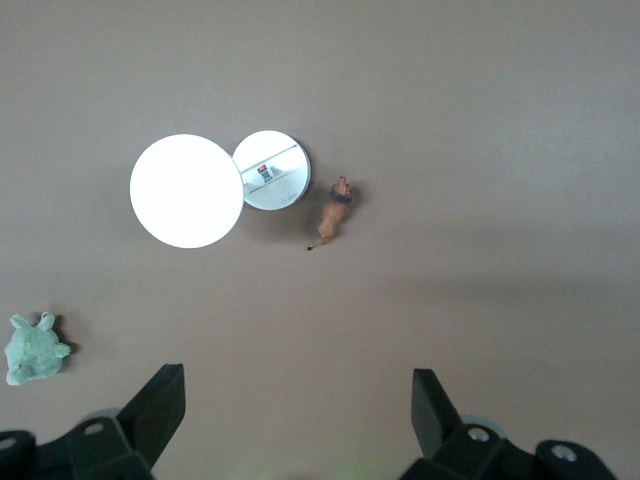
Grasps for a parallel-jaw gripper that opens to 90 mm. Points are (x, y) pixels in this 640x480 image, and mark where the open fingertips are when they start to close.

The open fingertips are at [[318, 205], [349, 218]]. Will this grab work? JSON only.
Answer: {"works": true}

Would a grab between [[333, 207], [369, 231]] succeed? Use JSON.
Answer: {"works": false, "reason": "finger_hits_object"}

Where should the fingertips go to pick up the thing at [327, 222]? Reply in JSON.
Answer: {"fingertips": [[319, 201], [350, 216]]}

